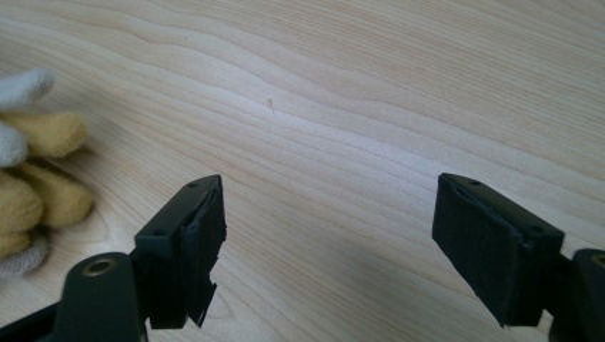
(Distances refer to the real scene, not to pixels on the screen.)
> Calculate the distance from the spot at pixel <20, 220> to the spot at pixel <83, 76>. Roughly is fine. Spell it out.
One hundred one millimetres
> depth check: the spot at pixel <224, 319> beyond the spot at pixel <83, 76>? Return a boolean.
False
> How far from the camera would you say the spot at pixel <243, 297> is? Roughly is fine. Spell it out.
One hundred forty-one millimetres
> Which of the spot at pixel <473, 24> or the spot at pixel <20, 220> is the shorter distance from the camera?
The spot at pixel <20, 220>
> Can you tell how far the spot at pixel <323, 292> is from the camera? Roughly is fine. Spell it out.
One hundred thirty-nine millimetres
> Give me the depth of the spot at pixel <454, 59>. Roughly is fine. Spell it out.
One hundred seventy-four millimetres
